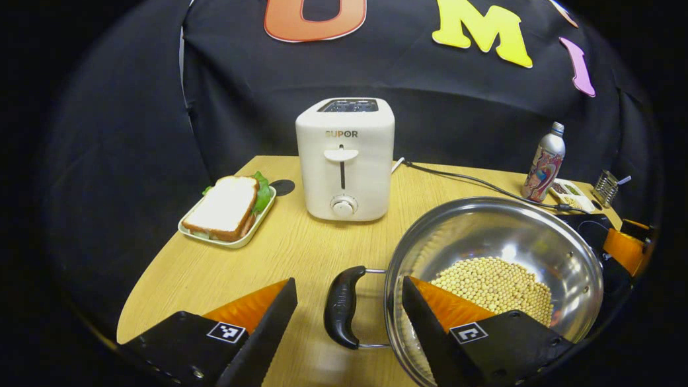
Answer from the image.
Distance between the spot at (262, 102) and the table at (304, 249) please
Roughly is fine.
45 cm
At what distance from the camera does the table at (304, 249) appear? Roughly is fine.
25 cm
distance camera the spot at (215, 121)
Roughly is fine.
49 cm
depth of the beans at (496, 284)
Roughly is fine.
17 cm
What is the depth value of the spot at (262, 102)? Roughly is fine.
48 cm
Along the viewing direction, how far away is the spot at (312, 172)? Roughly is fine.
24 cm
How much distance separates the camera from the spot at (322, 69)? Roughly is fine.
44 cm
